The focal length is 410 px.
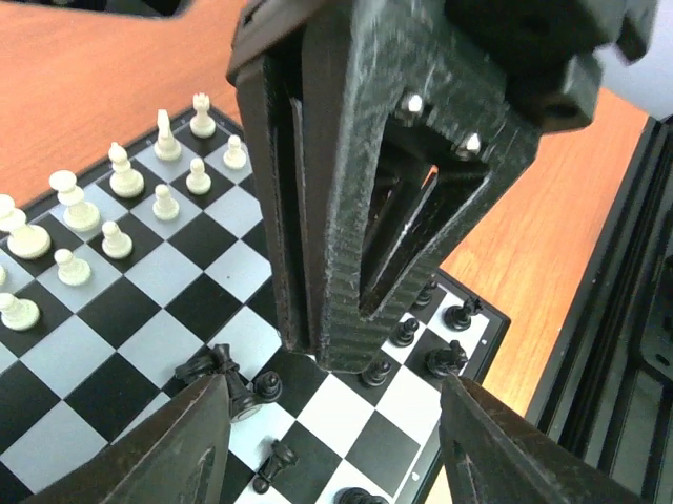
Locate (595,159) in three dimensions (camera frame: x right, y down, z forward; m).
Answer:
(0.270, -0.098, 0.418)

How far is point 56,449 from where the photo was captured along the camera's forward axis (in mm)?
187

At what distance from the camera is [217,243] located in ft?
0.85

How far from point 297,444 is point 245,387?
40 millimetres

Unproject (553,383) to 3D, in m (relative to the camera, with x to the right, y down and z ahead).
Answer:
(0.151, 0.089, 0.278)

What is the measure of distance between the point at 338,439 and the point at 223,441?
5.39 inches

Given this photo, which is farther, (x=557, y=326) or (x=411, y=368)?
(x=557, y=326)

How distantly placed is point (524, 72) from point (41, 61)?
1.239 ft

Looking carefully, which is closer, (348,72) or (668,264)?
(348,72)

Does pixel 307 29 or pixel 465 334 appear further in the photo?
pixel 465 334

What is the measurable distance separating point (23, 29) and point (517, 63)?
41.3cm

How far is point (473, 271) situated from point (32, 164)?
1.058ft

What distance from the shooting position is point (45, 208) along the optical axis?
9.72 inches

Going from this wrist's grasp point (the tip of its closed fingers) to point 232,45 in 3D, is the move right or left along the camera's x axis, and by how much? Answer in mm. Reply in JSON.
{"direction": "left", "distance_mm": 31}

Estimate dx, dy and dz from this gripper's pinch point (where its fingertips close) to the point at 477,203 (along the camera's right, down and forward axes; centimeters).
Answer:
(3.7, -4.8, 1.1)

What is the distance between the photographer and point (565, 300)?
31.6 centimetres

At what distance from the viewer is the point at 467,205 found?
0.10 m

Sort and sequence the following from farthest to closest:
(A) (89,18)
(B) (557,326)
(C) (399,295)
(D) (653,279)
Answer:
1. (A) (89,18)
2. (D) (653,279)
3. (B) (557,326)
4. (C) (399,295)

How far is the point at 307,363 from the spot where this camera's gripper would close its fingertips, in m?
0.14

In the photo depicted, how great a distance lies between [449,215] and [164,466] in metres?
0.08

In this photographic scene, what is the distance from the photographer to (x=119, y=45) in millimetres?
353

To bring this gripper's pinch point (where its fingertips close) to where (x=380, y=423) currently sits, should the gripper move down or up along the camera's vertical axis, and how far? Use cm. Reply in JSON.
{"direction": "down", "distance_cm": 5.9}

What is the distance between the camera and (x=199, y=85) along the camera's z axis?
349mm

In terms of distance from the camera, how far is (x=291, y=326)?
10.8cm

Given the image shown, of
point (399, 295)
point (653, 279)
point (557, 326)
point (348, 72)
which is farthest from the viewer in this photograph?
point (653, 279)

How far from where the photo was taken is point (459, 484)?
0.272 ft

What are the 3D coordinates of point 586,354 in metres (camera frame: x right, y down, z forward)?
(0.184, 0.073, 0.296)
